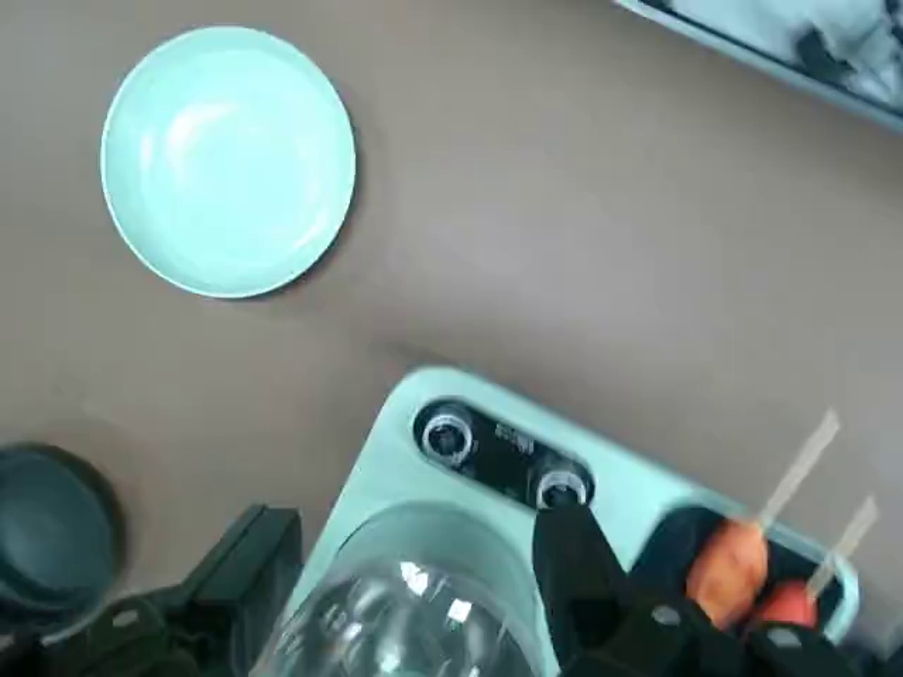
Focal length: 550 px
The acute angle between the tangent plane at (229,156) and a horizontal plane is 0°.
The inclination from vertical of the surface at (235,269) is 67°.
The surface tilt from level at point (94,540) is 15°.
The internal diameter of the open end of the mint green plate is 19 centimeters.
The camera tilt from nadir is 7°.
